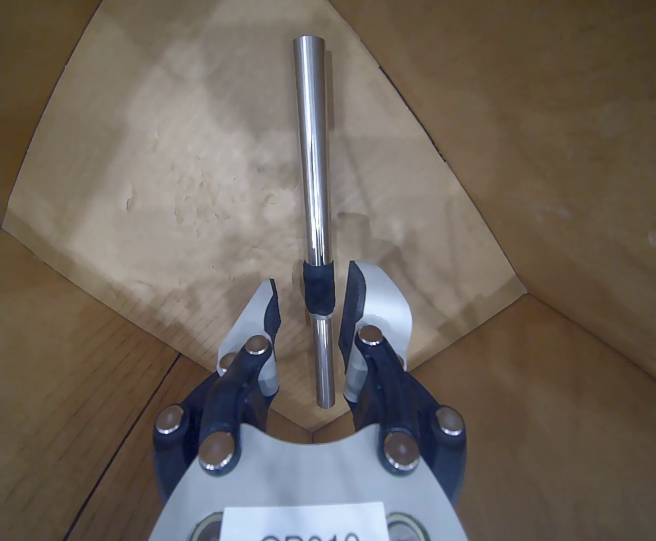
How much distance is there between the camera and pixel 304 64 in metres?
0.101

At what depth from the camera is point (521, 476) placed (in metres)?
0.117

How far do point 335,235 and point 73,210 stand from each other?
16.2cm

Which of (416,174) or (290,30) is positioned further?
(416,174)

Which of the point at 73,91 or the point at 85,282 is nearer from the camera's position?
the point at 73,91

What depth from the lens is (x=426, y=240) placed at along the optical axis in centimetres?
16.1

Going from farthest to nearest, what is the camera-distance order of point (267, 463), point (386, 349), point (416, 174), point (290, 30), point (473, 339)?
point (473, 339) > point (416, 174) > point (290, 30) > point (386, 349) > point (267, 463)

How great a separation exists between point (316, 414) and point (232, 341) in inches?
6.89

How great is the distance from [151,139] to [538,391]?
260 millimetres

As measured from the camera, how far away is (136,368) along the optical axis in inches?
6.63

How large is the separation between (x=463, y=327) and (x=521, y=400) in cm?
6.3

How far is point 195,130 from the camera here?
12.8 cm

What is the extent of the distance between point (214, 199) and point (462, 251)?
164 millimetres

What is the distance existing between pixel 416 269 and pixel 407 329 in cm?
8.8

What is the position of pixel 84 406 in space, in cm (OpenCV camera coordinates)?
(-13.0, 7.1, 13.4)

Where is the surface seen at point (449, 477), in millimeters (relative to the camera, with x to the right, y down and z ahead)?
(35, 52, 63)

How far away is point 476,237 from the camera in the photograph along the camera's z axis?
160 millimetres

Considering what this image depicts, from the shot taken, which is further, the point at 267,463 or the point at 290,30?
the point at 290,30

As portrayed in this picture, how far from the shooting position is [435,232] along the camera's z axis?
0.519ft

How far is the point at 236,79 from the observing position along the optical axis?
118 mm

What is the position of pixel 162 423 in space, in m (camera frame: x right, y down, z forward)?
(-0.043, 0.041, 0.069)

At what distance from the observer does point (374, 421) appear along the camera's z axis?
72 millimetres

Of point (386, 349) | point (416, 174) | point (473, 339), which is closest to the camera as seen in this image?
point (386, 349)
